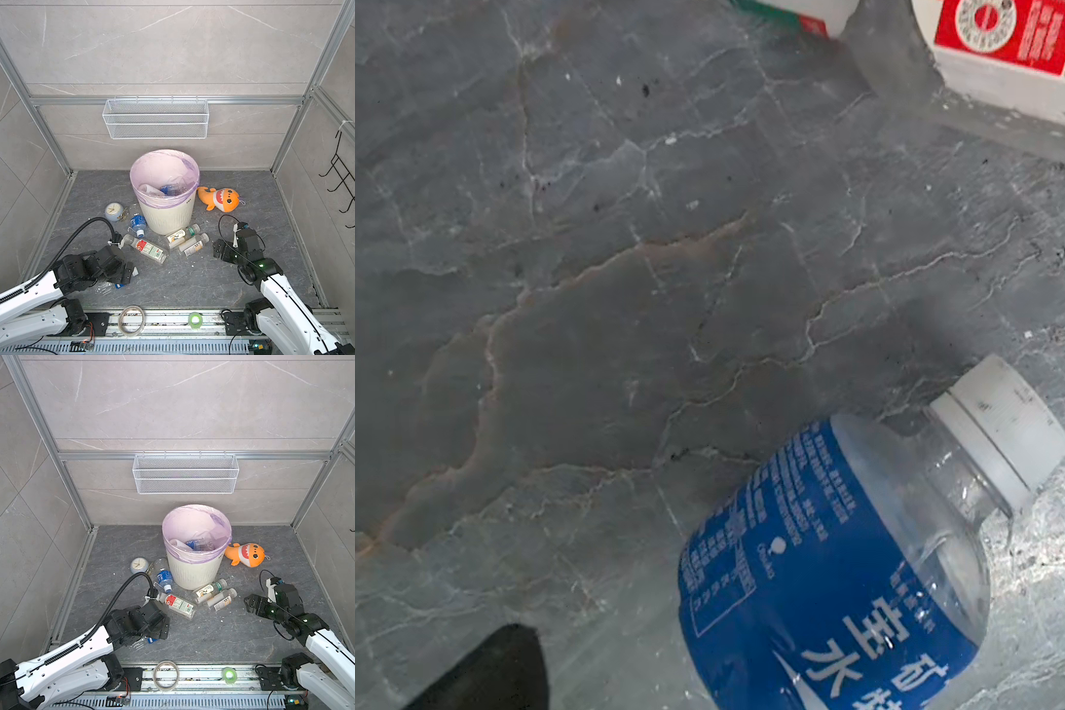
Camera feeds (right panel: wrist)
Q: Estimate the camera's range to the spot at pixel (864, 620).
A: Roughly 14.2 cm from the viewpoint.
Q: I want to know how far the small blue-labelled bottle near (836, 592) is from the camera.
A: Close to 14.4 cm.
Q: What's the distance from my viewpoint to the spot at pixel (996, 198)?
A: 18.9 cm, roughly.
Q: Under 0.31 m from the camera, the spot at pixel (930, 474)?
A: Yes.
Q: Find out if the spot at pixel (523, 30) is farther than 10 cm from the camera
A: Yes.
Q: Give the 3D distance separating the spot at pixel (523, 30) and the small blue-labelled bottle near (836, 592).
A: The distance is about 17.1 cm.
